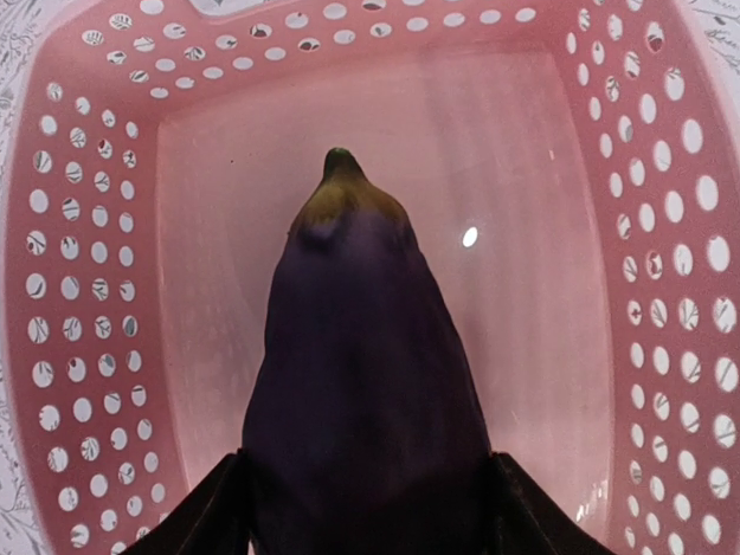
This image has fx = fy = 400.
(1) Find the real distance, not the image one, between the spot at pixel column 308, row 520 and the spot at pixel column 449, row 142.
Solution: approx. 0.138 metres
(2) Find the real distance, not the image one, between the spot at pixel column 455, row 56 and the spot at pixel column 211, row 437.
Solution: approx. 0.197 metres
(3) Find the real distance, not the image one, between the spot at pixel column 132, row 225 and the spot at pixel column 404, row 133.
Solution: approx. 0.123 metres
